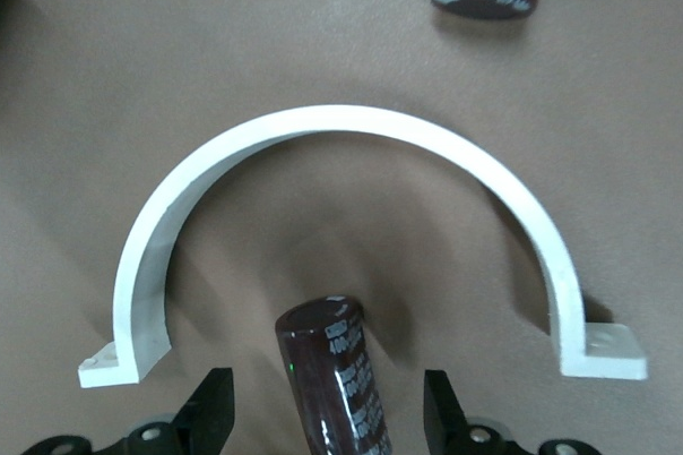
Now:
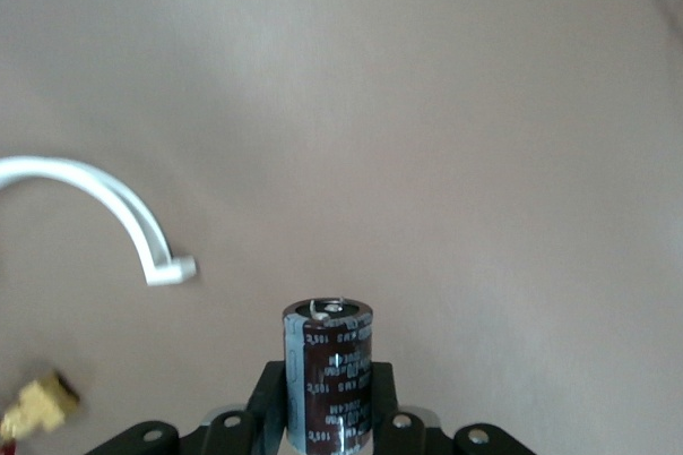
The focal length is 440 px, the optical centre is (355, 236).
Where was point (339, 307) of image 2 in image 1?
moved
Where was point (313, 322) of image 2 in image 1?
moved
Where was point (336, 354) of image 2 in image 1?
moved
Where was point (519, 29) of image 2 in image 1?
out of view
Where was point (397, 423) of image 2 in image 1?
on the gripper
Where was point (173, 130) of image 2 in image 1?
[638, 52]
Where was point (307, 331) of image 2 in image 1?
moved
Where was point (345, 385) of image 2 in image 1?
moved
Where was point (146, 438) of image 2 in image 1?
on the gripper
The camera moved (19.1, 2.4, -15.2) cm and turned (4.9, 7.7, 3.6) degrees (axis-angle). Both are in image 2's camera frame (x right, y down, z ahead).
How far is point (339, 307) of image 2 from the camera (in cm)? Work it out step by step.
Same point in image 1: it moved, so can't triangulate
Depth by eye ≈ 14.8 cm
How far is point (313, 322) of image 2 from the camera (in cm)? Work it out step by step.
Same point in image 1: it moved, so can't triangulate
Depth by eye ≈ 13.6 cm
